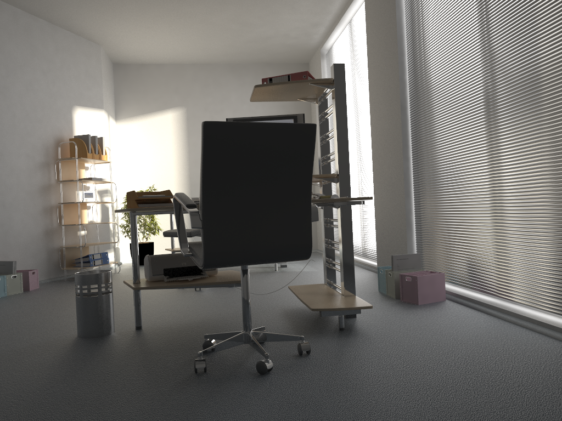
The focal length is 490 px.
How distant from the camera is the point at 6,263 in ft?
15.4

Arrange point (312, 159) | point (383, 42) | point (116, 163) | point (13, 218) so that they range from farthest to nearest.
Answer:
1. point (116, 163)
2. point (13, 218)
3. point (383, 42)
4. point (312, 159)

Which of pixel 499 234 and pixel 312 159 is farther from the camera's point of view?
pixel 499 234

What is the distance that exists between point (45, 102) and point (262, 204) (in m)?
4.53

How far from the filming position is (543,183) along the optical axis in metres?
2.52

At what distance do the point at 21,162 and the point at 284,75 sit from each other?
3.51m

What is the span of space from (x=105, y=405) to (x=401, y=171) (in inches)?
123

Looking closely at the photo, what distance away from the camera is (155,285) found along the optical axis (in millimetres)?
2810

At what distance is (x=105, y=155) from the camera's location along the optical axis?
19.5 feet

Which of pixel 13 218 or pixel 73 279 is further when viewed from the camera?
pixel 73 279

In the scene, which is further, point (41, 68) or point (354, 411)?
point (41, 68)

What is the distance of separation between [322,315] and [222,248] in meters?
0.93

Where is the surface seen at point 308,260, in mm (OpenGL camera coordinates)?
(367, -658, -6448)

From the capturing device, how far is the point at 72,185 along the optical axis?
589 centimetres

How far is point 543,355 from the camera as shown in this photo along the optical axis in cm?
211

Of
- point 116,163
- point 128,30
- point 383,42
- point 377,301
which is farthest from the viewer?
point 116,163

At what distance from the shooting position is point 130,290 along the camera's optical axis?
14.8 ft

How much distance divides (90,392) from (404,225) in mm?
2964

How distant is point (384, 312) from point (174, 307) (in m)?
1.53

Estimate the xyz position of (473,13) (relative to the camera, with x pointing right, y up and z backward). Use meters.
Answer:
(1.22, 1.25, -3.09)

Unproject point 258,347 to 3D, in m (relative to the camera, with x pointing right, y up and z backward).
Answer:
(-0.10, -0.60, -2.13)

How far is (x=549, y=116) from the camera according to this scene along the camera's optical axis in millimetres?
2451

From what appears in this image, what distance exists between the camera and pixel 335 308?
264cm
